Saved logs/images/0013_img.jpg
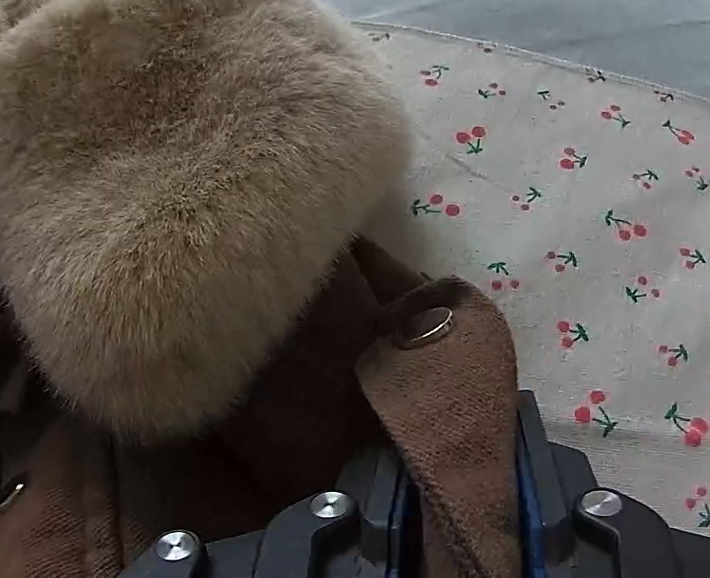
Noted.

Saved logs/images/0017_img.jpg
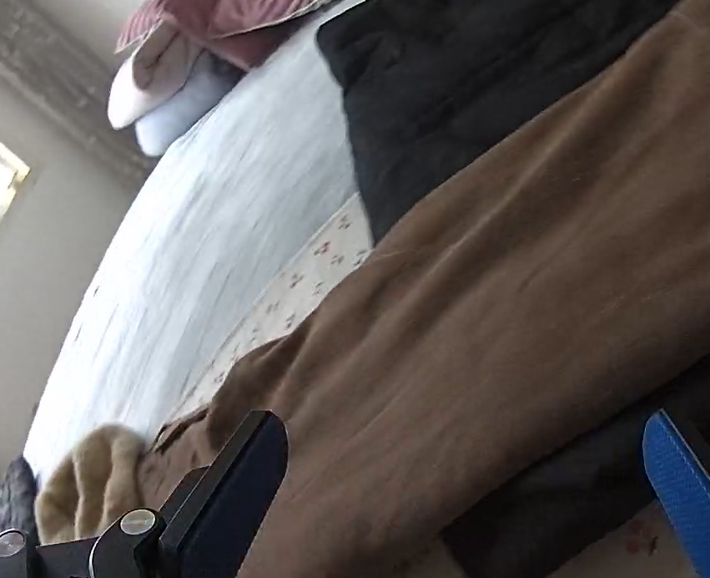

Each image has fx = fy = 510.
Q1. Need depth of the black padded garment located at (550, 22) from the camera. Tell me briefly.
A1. Looks like 288 mm.

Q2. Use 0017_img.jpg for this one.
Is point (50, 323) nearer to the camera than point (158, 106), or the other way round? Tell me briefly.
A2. point (158, 106)

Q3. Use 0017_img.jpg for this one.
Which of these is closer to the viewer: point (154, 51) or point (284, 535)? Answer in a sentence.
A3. That's point (284, 535).

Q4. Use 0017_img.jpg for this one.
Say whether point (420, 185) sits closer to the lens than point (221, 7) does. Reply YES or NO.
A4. YES

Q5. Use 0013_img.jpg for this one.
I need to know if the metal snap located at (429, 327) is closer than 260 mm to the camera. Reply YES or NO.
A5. YES

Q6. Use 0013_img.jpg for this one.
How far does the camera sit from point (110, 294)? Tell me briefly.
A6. Maybe 100 mm.

